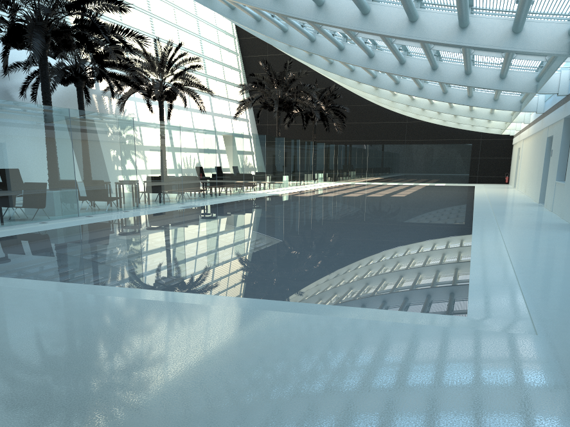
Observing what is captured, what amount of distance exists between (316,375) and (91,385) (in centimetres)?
145

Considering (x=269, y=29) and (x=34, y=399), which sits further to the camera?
(x=269, y=29)

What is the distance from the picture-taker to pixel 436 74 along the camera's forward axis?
17.5m

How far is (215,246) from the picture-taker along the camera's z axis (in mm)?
9800

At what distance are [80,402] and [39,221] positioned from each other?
11.2 m

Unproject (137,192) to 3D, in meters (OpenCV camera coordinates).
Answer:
(-4.47, -0.62, 17.30)

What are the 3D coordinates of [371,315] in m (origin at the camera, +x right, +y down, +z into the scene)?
(0.82, 0.96, 5.25)

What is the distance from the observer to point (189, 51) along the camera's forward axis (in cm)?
3690

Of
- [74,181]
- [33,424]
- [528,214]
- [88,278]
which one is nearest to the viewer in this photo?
[33,424]

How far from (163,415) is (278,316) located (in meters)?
2.19

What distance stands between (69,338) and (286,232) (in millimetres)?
7863

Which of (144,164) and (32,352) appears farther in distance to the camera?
(144,164)

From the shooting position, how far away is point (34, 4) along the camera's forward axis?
14188 mm

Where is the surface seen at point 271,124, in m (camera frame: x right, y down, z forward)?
(-1.06, -6.68, 45.34)

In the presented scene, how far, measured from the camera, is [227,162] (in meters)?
23.7

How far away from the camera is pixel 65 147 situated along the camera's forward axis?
14.3m

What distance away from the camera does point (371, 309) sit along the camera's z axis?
18.2 ft

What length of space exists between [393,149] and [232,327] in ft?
124

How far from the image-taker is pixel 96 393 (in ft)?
10.7

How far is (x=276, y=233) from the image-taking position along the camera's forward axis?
11780mm

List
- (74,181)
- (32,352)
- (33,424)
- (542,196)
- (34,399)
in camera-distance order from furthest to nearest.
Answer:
(542,196)
(74,181)
(32,352)
(34,399)
(33,424)

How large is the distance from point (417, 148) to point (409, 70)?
77.6 feet

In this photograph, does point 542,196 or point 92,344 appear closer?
point 92,344
